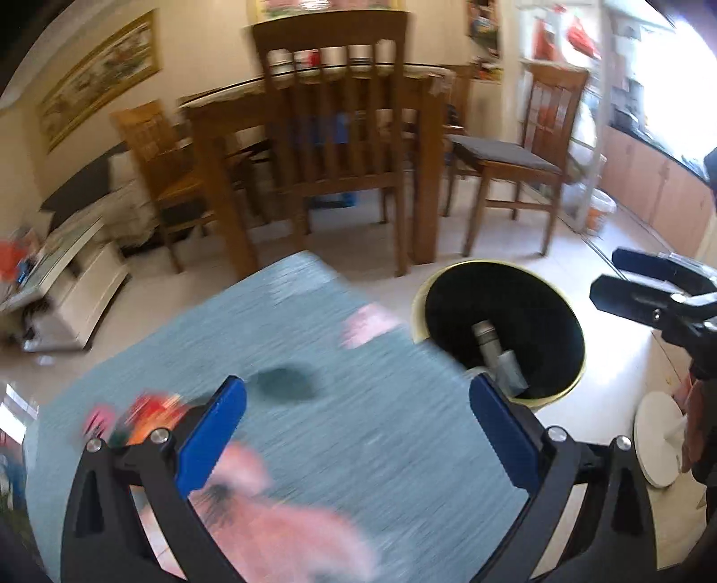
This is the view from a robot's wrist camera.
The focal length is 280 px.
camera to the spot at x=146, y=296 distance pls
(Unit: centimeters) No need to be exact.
Somewhere near 111 centimetres.
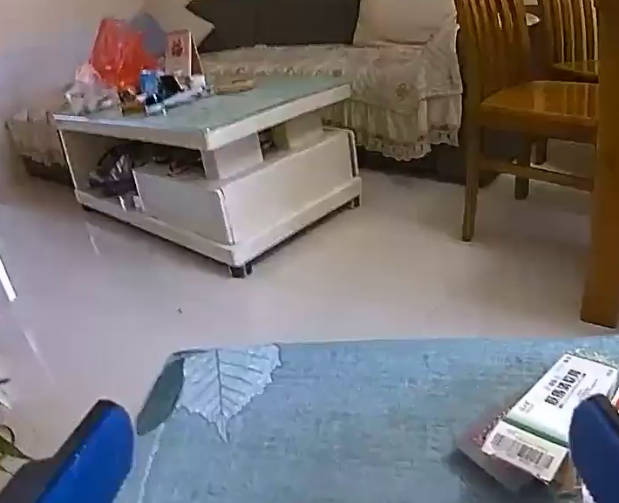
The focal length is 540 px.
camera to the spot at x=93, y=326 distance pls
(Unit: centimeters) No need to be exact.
Somewhere near 148 centimetres.
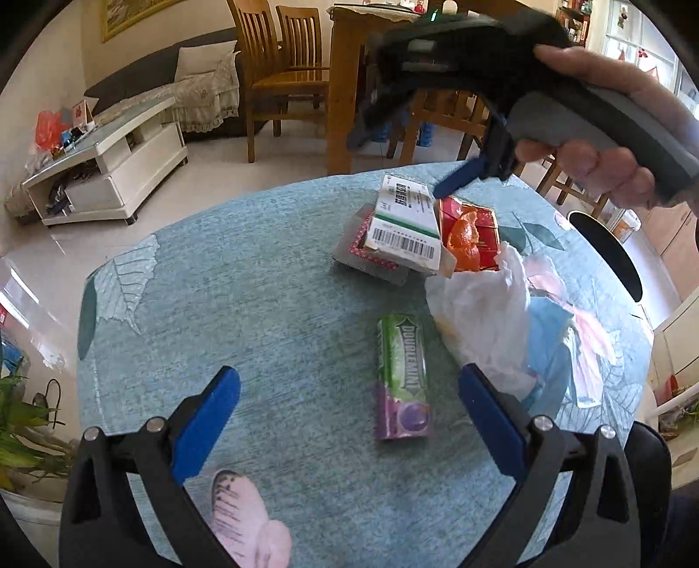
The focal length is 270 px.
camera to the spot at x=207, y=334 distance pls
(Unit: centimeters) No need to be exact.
Somewhere near 17 centimetres.
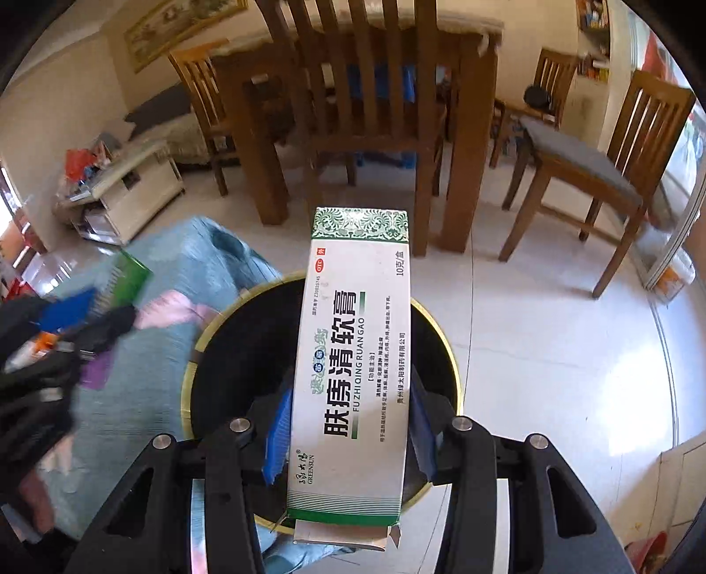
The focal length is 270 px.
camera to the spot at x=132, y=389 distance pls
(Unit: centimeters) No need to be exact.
Somewhere near 18 centimetres.
